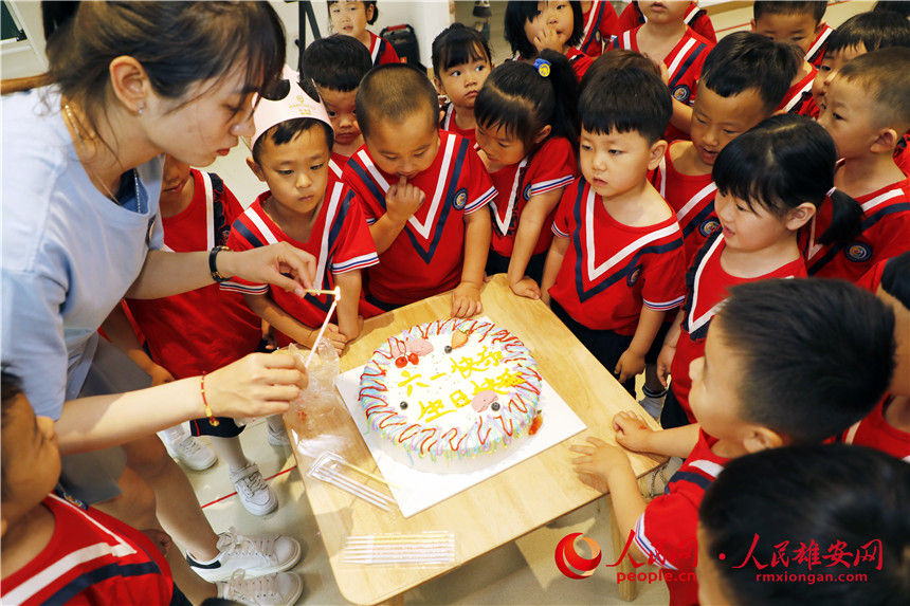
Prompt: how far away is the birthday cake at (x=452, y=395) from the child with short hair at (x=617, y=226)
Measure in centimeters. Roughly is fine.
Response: 46 centimeters

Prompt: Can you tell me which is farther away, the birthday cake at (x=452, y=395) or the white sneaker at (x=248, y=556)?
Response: The white sneaker

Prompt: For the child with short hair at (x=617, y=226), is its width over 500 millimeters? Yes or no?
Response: No

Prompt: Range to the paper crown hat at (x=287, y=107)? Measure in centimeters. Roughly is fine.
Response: 116 centimeters

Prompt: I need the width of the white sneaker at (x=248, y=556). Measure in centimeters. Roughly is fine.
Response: 11 centimeters

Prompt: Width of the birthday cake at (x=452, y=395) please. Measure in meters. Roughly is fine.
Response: 0.29 meters

